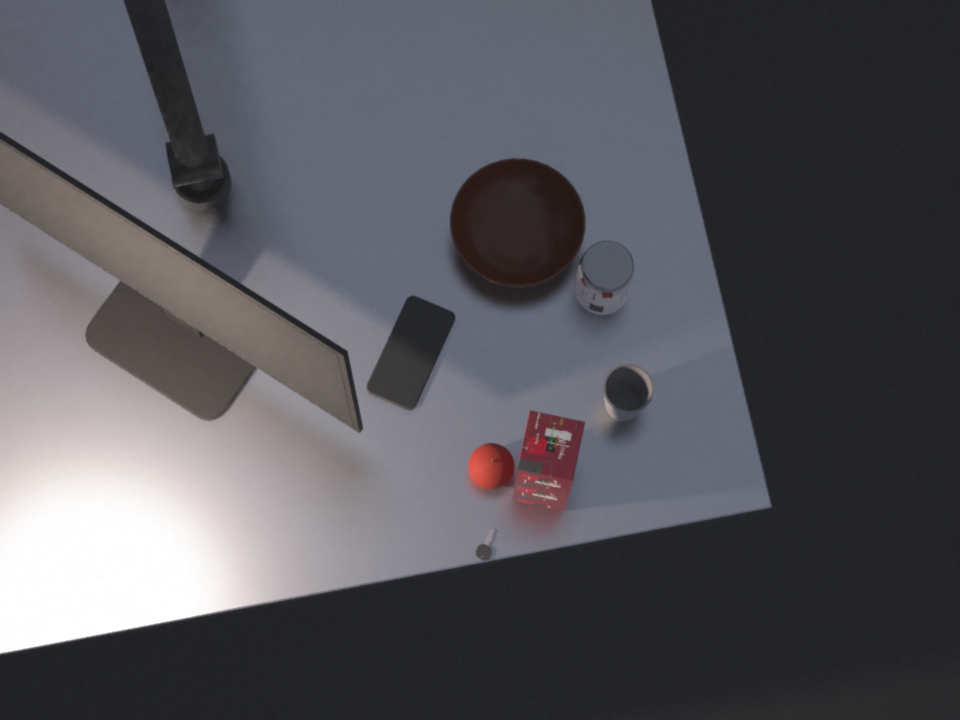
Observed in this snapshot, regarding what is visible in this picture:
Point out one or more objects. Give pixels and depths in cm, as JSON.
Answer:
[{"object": "monitor", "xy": [186, 301], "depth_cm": 228.5}, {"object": "bowl", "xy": [517, 222], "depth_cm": 256.9}]

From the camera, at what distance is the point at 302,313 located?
2535 millimetres

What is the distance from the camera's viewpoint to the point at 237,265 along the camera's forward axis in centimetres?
255.1

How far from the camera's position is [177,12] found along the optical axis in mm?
2649

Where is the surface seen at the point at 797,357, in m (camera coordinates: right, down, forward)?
(0.551, -0.004, 3.278)

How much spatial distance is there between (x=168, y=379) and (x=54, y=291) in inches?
7.98

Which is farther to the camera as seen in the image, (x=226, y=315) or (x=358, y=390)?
(x=358, y=390)

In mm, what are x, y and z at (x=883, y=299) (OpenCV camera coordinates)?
(707, -106, 3308)

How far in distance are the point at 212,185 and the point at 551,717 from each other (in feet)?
3.633

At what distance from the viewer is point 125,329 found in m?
2.515

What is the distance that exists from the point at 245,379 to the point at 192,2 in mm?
558

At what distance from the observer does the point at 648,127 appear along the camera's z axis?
261.2 cm

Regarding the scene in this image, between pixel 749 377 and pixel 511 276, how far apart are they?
33.74 inches

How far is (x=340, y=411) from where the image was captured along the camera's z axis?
2325 mm

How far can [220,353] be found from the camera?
250.8cm

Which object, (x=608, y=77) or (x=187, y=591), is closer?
(x=187, y=591)

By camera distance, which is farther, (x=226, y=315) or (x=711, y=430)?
(x=711, y=430)

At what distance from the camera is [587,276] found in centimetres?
244.0
